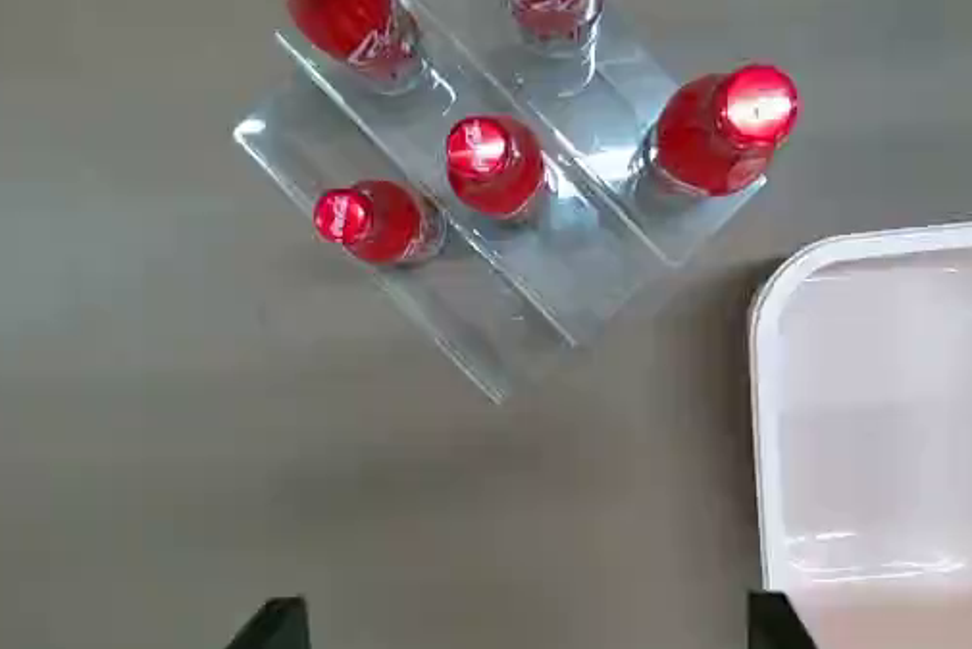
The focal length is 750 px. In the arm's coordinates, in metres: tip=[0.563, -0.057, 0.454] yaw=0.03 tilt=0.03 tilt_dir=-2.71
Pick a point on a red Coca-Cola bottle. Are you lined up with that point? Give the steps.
Red Coca-Cola bottle: pixel (378, 220)
Going straight down, the gripper lands at: (580, 336)
Offset right in the picture ≈ -0.101 m
Offset up in the picture ≈ 0.087 m
Picture right, in the arm's axes = (cos(yaw), sin(yaw)) = (cos(0.03), sin(0.03)) = (1.000, 0.030)
Picture up, in the arm's axes = (-sin(yaw), cos(yaw)) = (-0.030, 1.000)
Move = offset right * picture right + offset up * picture up = -0.101 * (1.000, 0.030) + 0.087 * (-0.030, 1.000) = (-0.104, 0.084) m
Goal = tip + move = (0.563, -0.057) + (-0.104, 0.084) = (0.459, 0.027) m
Length of the move = sqrt((-0.104)^2 + 0.084^2) = 0.134 m
Lined up (within 0.02 m)? 0.134 >= 0.02, so no
